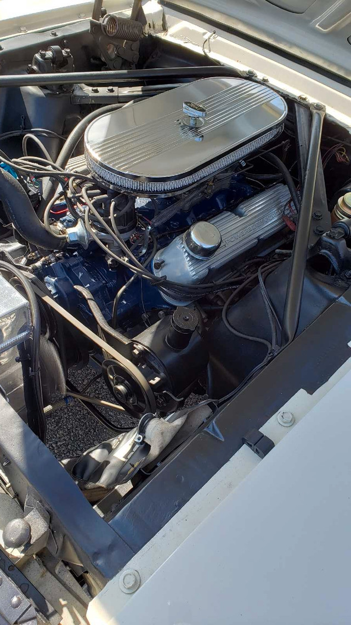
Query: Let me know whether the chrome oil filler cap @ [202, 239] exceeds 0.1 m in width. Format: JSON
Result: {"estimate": false}
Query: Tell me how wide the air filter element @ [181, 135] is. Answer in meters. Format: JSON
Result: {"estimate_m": 0.187}
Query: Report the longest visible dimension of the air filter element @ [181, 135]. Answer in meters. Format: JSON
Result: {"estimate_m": 0.404}
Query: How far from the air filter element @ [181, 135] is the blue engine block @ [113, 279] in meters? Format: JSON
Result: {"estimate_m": 0.320}
